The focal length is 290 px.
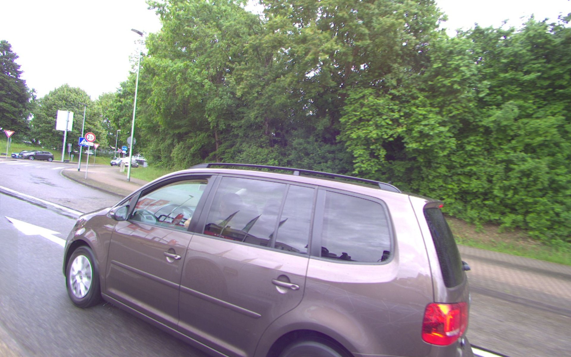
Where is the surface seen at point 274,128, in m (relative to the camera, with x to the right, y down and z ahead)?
(-0.95, -4.11, 21.86)

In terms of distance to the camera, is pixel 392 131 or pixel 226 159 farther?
pixel 226 159

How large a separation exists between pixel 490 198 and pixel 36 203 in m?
16.6

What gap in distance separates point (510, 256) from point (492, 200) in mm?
3291

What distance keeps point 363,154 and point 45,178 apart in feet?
61.8

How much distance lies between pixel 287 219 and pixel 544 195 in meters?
13.5

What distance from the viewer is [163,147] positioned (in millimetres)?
27394

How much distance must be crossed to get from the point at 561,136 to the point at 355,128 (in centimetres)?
739

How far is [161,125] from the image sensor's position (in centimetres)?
2522

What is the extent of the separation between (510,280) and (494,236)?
6442mm

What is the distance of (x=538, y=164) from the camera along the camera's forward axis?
1098 centimetres

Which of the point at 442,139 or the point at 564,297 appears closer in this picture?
the point at 564,297

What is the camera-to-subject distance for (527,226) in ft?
38.7

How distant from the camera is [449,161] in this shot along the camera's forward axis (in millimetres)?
13149

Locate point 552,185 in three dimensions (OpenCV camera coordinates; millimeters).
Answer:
(10580, -37, 11694)

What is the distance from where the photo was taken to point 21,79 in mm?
57739

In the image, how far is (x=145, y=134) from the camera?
35.3m

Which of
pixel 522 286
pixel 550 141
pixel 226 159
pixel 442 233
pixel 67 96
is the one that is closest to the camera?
pixel 442 233

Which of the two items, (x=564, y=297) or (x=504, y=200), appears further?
(x=504, y=200)

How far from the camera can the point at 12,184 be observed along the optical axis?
12.8 metres

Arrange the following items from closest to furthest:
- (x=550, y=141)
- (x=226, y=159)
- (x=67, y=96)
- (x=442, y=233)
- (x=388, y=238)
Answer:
(x=442, y=233) < (x=388, y=238) < (x=550, y=141) < (x=226, y=159) < (x=67, y=96)

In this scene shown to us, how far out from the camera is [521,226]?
1191 cm

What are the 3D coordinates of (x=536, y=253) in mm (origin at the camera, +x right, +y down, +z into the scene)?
(9056, 2345, 10642)
